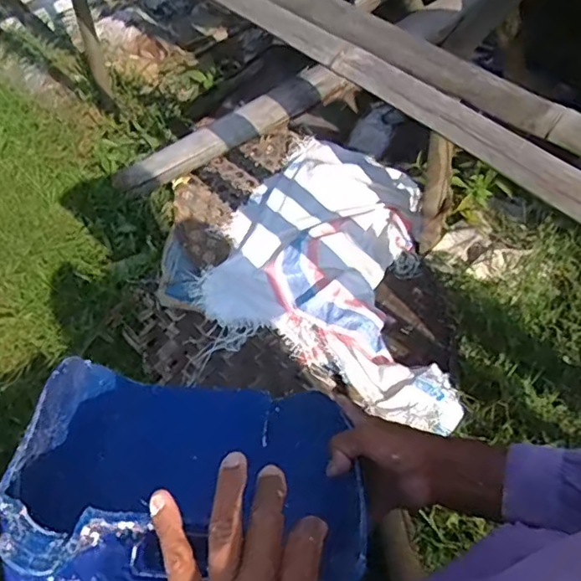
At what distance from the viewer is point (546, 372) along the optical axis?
1.220 m

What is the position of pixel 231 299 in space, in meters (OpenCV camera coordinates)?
(-0.136, 0.020, 1.340)

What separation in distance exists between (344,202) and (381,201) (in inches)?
3.51

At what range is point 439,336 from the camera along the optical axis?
1.293 meters

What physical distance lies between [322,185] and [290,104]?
0.418 meters

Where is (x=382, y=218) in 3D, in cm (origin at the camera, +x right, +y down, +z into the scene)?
(22.2, -17.5, 140.9)

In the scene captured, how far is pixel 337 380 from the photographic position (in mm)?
1272

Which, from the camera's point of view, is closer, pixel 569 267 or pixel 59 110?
pixel 569 267

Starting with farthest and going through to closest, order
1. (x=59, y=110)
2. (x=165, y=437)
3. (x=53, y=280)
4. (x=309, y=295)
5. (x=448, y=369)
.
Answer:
(x=59, y=110), (x=53, y=280), (x=309, y=295), (x=448, y=369), (x=165, y=437)

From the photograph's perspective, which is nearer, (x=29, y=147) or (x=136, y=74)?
(x=29, y=147)

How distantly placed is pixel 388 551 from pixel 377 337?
0.417m

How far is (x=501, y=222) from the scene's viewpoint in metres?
1.428

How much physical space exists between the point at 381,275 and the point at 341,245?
0.114 meters

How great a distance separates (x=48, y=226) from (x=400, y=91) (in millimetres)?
1203

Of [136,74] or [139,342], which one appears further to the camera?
[136,74]

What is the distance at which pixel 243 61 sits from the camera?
1.932 metres

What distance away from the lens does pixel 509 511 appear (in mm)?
437

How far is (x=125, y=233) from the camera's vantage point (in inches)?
56.56

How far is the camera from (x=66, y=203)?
155.6 cm

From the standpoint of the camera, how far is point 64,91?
1843 mm

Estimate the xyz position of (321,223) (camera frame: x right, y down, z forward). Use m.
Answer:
(0.071, -0.155, 1.358)

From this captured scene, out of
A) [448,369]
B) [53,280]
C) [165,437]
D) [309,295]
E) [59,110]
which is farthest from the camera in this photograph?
[59,110]

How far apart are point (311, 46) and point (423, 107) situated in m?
0.146
